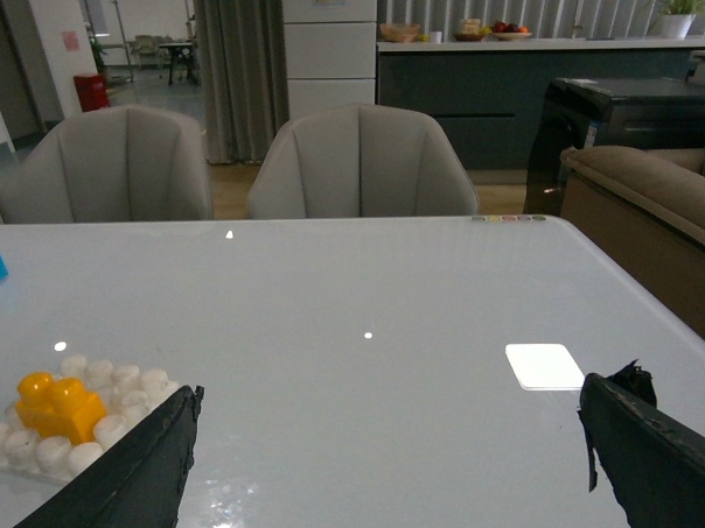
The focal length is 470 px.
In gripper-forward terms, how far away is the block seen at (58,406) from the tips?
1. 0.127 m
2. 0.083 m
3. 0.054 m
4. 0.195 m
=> 4
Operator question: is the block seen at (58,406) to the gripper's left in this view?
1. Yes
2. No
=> 1
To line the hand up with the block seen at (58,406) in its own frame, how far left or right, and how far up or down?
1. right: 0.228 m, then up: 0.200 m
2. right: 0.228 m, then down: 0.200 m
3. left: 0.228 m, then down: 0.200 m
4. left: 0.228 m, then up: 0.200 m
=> 3
